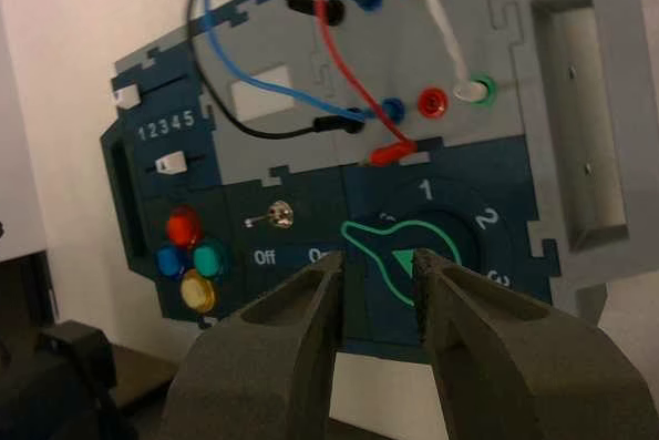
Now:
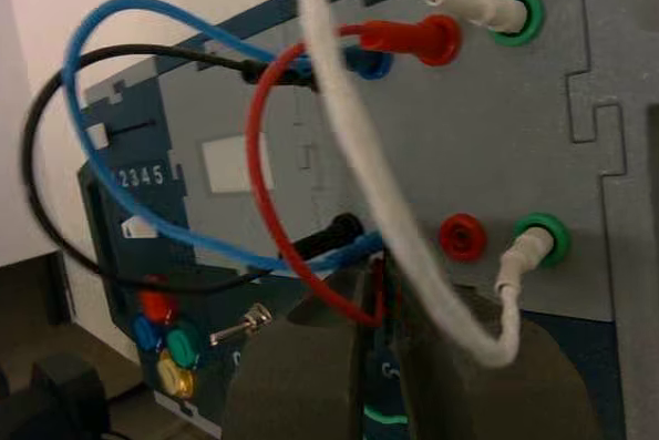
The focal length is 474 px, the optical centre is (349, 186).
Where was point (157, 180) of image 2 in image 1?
[188, 122]
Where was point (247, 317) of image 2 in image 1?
[273, 208]
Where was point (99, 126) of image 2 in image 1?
[131, 87]
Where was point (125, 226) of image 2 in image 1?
[160, 162]
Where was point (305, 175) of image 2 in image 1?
[320, 88]
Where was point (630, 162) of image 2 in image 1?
[525, 35]
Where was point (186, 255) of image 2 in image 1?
[212, 179]
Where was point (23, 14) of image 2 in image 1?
[12, 24]
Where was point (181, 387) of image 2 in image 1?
[204, 299]
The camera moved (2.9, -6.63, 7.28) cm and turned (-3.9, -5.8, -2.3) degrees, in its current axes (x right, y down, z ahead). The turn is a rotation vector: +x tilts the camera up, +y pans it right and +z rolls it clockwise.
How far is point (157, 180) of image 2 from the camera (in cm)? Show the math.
Match in image 1: (188, 122)
Lens distortion: small
Corrected for the turn = (188, 122) rotated by (3.9, 5.8, 2.3) degrees = (242, 86)
Disparity in y = 86 - 180 = -94 px
Pixels from centre = 86 - 186 = -100 px
Depth = (focal length × move down - pixels from centre × move ahead) / disparity = (474 × (-6.63) - (-100) × 7.28) / (-94) = (-3142.62 - (-728)) / (-94) = -2414.62 / (-94) = 25.7 cm
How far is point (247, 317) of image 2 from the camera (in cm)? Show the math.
Match in image 1: (273, 208)
Lens distortion: small
Corrected for the turn = (273, 208) rotated by (3.9, 5.8, 2.3) degrees = (321, 174)
Disparity in y = 174 - 317 = -143 px
Pixels from centre = 174 - 186 = -12 px
Depth = (focal length × move down - pixels from centre × move ahead) / disparity = (474 × (-6.63) - (-12) × 7.28) / (-143) = (-3142.62 - (-87.36)) / (-143) = -3055.26 / (-143) = 21.4 cm
